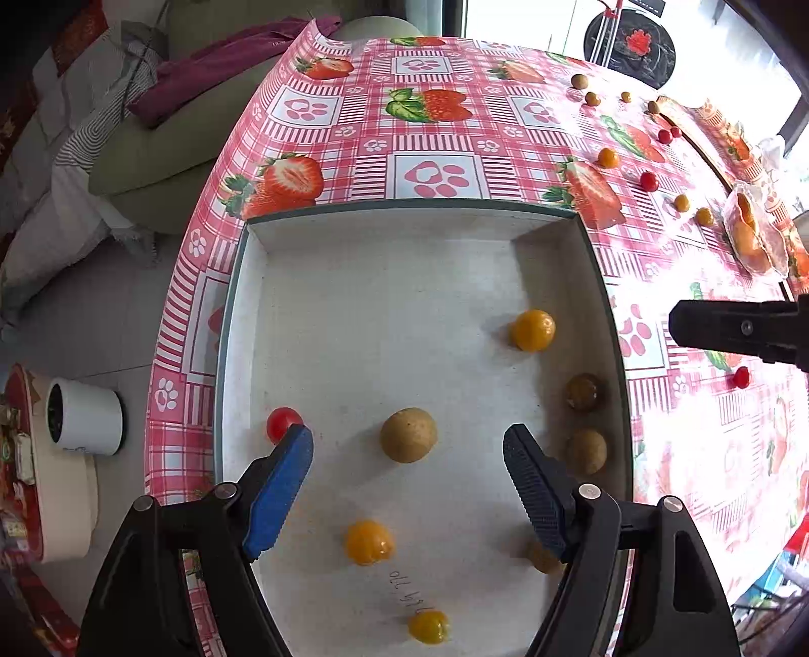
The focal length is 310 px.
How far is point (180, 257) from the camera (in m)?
0.139
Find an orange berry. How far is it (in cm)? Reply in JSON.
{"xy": [532, 330], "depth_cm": 15.6}
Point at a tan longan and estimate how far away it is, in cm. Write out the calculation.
Pixel: (408, 436)
Endpoints: (387, 456), (429, 414)
Size in pixels = sqrt((429 - 387)^2 + (456 - 414)^2) = 59 px
Real size: about 2.8 cm
Depth = focal length * real size / size in pixels = 310 * 2.8 / 59 = 14.7 cm
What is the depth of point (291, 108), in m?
0.235
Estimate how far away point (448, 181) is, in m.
0.214
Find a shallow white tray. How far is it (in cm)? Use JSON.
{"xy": [400, 223], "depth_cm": 17.9}
